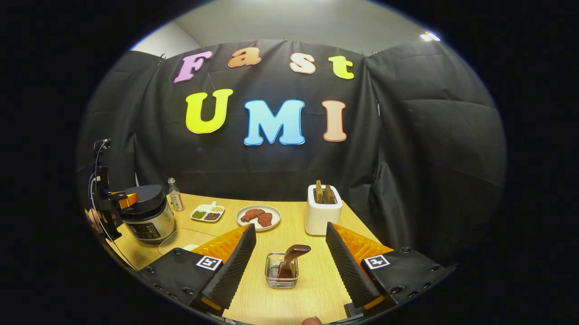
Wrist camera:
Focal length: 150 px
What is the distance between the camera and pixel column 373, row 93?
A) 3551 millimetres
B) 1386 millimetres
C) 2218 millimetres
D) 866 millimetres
D)
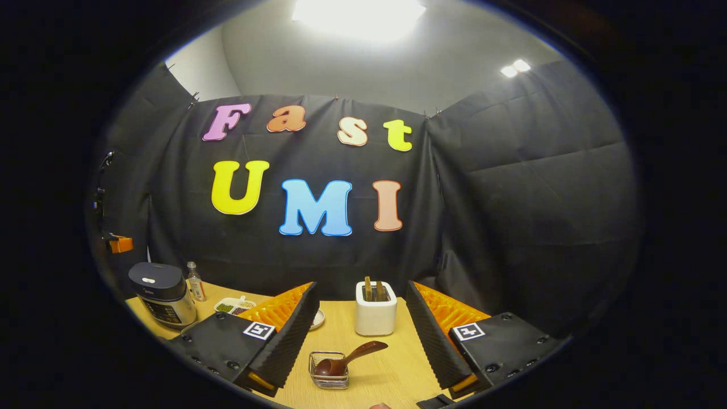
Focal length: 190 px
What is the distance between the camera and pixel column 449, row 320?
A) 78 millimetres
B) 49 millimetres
A)
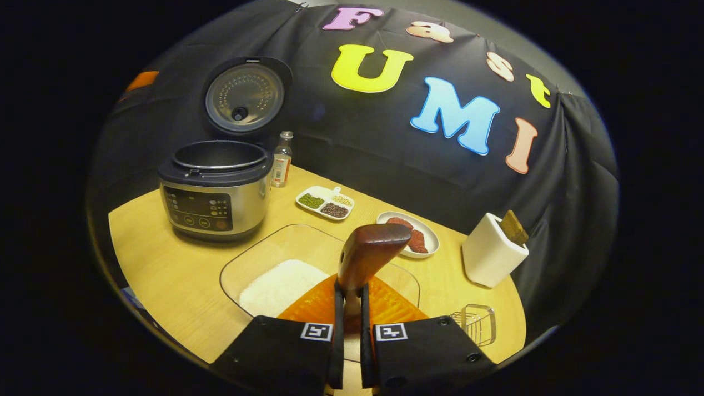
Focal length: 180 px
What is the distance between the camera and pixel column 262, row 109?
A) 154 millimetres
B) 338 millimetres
B)
